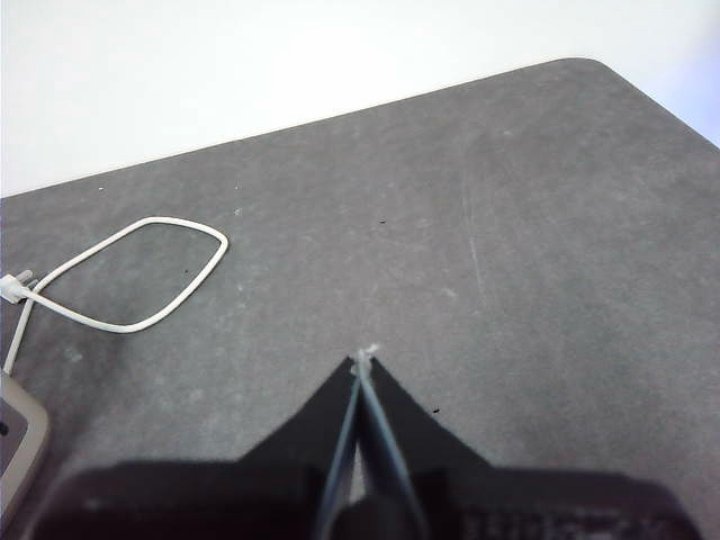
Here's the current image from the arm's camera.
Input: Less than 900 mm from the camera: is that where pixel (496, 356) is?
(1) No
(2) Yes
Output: 2
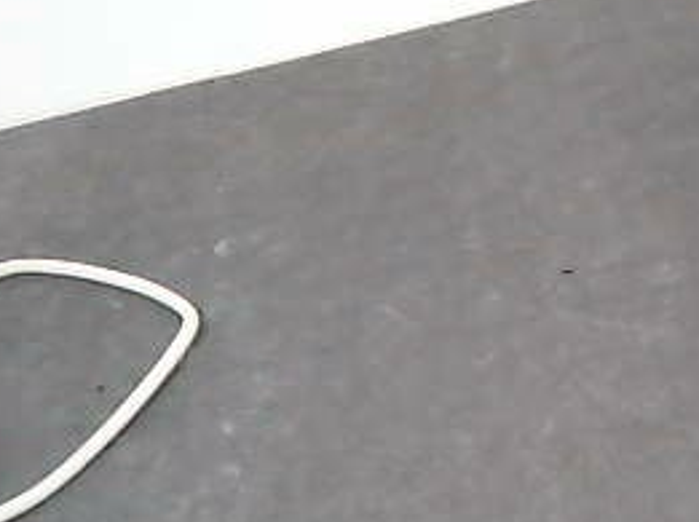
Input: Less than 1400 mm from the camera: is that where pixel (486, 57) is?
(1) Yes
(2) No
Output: 1
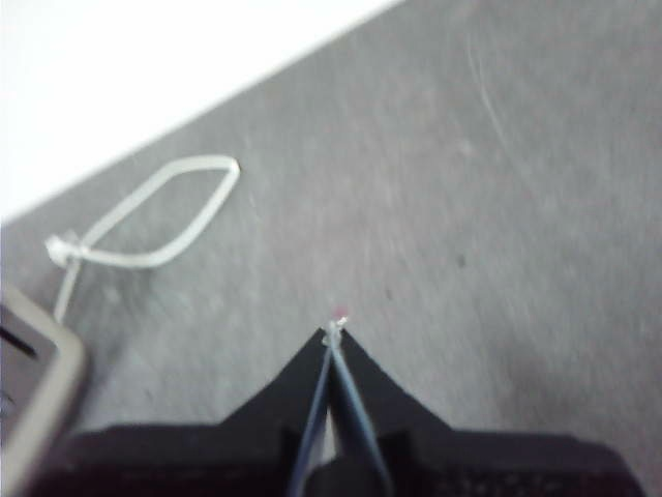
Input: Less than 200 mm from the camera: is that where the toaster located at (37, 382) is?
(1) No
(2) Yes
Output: 1
